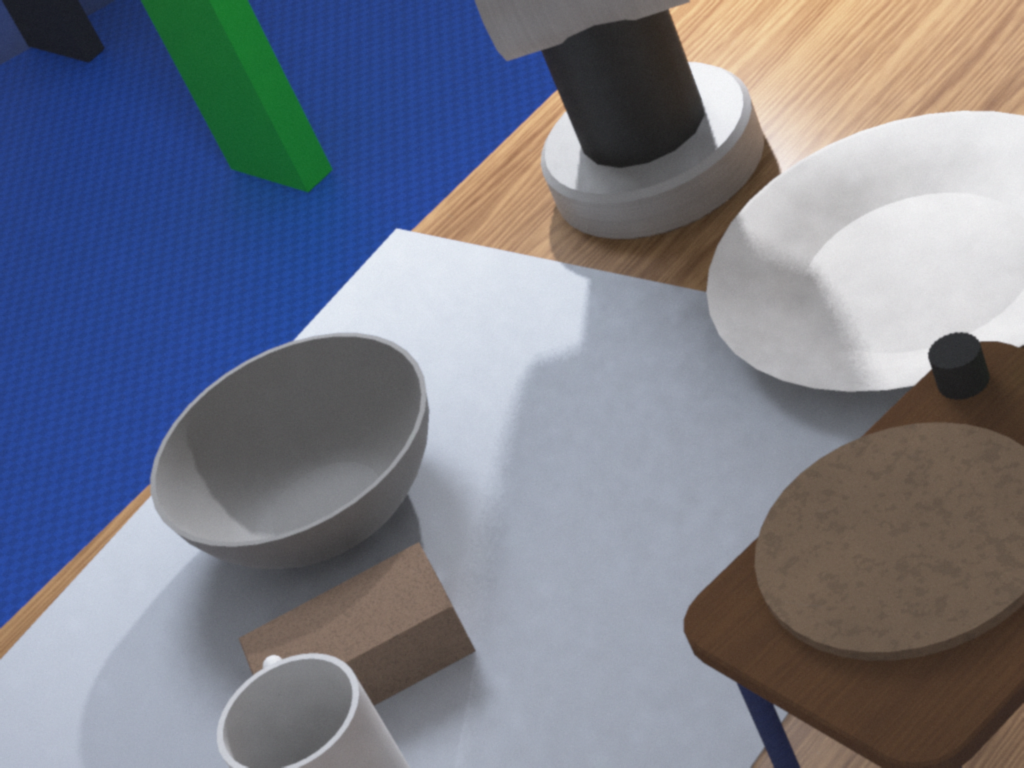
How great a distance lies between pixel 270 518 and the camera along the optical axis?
1305 mm

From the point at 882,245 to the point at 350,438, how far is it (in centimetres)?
31.4

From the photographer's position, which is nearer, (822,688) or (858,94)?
(822,688)

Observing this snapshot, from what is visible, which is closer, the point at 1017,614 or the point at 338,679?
the point at 1017,614

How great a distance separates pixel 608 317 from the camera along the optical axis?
4.390 feet

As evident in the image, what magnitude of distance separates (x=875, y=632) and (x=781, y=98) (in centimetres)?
77.0

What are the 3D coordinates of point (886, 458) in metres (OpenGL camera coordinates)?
(0.121, -0.024, -0.764)

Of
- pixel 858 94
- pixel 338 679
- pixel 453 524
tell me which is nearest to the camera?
pixel 338 679

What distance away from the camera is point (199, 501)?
1.297 meters

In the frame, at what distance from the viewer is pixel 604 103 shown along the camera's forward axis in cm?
135.0

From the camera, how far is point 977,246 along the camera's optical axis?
4.152 ft

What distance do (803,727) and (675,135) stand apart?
425 millimetres

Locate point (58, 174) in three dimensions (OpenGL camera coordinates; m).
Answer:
(-0.648, 0.299, -3.374)

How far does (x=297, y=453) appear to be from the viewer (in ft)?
4.367

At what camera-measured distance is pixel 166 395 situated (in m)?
2.884

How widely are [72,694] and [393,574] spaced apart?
0.202 metres

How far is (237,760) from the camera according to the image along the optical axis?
3.478 ft
